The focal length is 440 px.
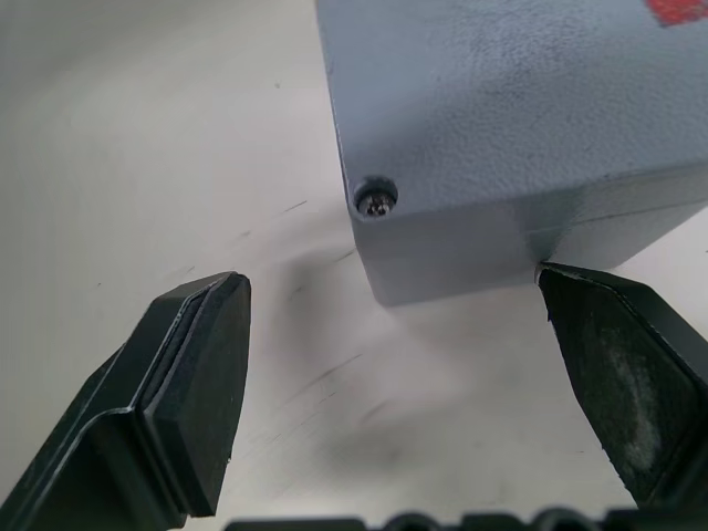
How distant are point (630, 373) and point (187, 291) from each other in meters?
0.075

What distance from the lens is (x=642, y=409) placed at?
2.64 inches

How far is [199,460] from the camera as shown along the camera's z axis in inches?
2.56

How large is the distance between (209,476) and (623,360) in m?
0.070

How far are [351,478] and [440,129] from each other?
90 millimetres

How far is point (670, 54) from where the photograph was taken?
0.233 ft

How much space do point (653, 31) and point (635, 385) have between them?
0.195 feet

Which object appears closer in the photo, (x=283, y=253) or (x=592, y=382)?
(x=592, y=382)

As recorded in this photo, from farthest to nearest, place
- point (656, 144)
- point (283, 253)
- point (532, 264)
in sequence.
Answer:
point (283, 253), point (532, 264), point (656, 144)

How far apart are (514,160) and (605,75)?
2.2 cm

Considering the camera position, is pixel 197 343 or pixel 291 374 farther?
pixel 291 374

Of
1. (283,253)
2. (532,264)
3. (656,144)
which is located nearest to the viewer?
(656,144)

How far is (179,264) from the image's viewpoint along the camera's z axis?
0.474 ft

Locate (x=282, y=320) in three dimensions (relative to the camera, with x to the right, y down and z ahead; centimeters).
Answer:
(-2.2, 1.8, 13.2)

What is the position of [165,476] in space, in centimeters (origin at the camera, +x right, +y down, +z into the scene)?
(-2.7, 3.1, 6.2)

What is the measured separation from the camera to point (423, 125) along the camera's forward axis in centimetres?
7.3

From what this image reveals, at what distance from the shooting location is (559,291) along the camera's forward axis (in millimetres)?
94

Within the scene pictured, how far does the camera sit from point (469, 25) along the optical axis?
0.079 metres

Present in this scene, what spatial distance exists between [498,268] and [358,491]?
0.067m

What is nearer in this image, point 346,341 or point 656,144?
point 656,144

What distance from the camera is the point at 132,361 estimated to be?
0.062 meters

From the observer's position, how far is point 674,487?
62 millimetres

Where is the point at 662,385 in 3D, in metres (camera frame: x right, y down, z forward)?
(0.045, 0.018, 0.062)
